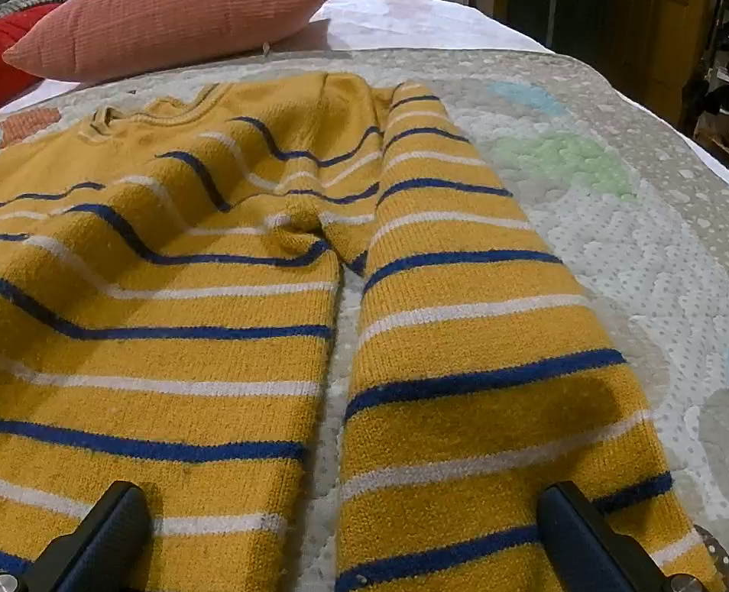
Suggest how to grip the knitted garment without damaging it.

Pinch a fold gently; avoid snagging the knit.

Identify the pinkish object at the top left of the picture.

It is a pillow or cushion.

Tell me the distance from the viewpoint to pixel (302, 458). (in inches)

4.3 in

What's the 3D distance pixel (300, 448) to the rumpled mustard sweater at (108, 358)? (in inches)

2.7 in

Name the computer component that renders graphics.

The GPU (graphics processing unit).

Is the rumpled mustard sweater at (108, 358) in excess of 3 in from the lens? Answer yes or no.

yes

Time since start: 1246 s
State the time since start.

1246 s

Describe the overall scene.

A yellow sweater with navy and white stripes is spread out on a pale quilted bedcover. Cushions or pillows lie at the far edge of the bed, and two dark gripper fingers show at the bottom of the view.

